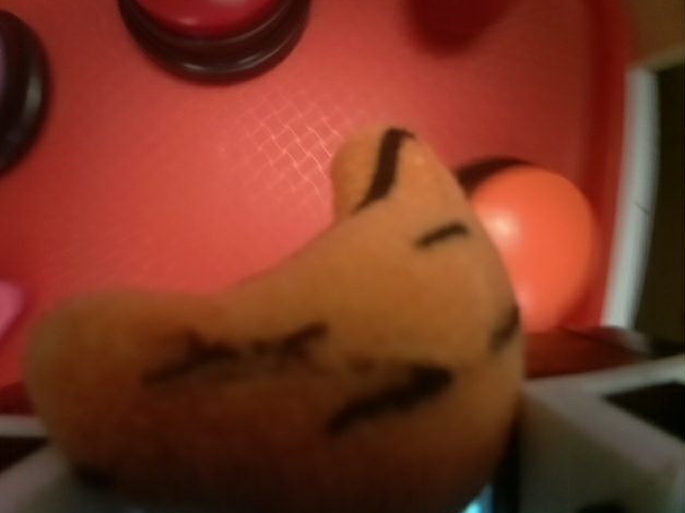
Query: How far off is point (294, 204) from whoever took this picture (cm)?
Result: The z-distance from the camera to point (294, 204) is 16.8 cm.
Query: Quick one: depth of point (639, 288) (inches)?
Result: Point (639, 288) has a depth from the camera of 8.2 in.
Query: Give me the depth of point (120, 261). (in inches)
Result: The z-distance from the camera to point (120, 261) is 6.3 in.
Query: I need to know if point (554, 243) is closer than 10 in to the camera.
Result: Yes.
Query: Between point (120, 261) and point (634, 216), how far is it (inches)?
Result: The estimated distance from point (120, 261) to point (634, 216) is 10.9 in.
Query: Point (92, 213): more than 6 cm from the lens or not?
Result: Yes.
